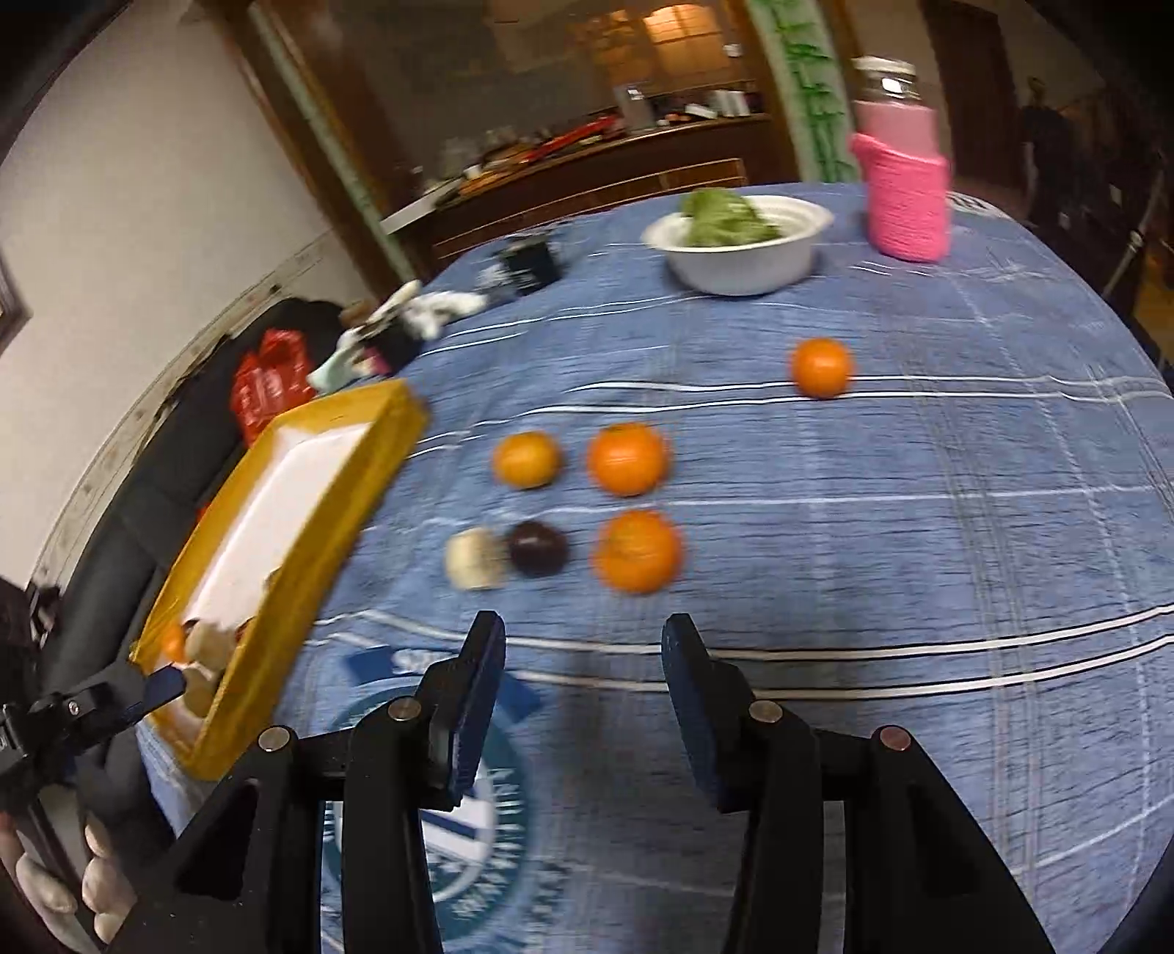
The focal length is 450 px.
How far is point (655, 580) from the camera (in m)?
0.168
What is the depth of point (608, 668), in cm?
16.5
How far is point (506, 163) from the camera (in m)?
1.025
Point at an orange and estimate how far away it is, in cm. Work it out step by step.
Position in the image: (637, 551)
Edges: (598, 538), (681, 567)
Apparent span = sqrt((681 - 598)**2 + (567 - 538)**2) = 88 px
Physical span ~ 3.4 cm
Depth = focal length * physical span / apparent span = 450 * 3.4 / 88 = 17.4 cm
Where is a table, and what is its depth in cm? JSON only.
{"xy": [918, 558], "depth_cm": 14.1}
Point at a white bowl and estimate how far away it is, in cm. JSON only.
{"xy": [738, 252], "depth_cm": 25.4}
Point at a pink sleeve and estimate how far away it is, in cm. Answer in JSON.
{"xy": [907, 197], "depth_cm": 22.2}
